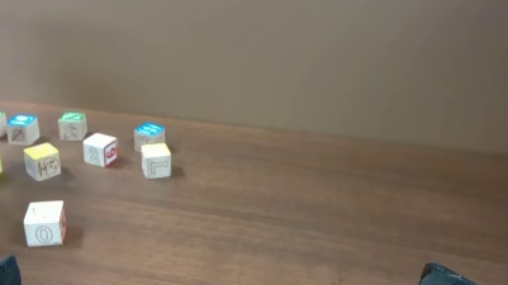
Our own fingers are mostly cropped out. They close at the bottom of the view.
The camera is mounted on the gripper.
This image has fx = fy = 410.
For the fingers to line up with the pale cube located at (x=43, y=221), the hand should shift sixteen centimetres to the left.
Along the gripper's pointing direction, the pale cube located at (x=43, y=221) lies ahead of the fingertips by twenty-two centimetres.
